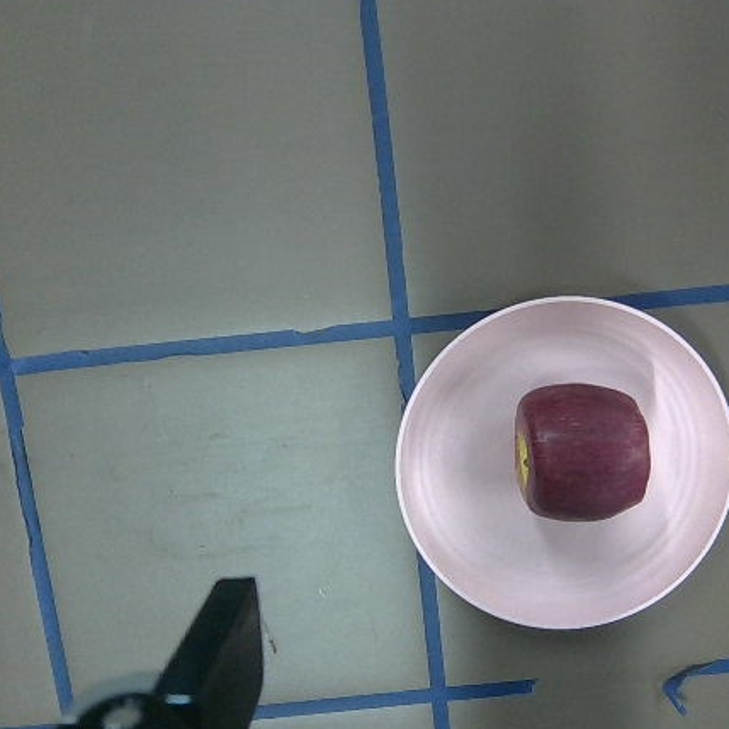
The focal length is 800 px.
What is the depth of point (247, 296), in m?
0.471
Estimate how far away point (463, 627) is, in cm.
50.7
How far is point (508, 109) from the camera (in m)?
0.455
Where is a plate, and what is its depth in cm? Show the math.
Location: (537, 571)
Edges: (565, 298), (565, 627)
Apparent span = 627 − 298 = 329 px
Actual span ≈ 19.6 cm
Depth = focal length × actual span / apparent span = 800 × 19.6 / 329 = 47.7 cm
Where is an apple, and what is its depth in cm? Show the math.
Location: (583, 432)
Edges: (582, 384), (582, 519)
Apparent span = 519 − 384 = 135 px
Actual span ≈ 7.1 cm
Depth = focal length × actual span / apparent span = 800 × 7.1 / 135 = 42.1 cm
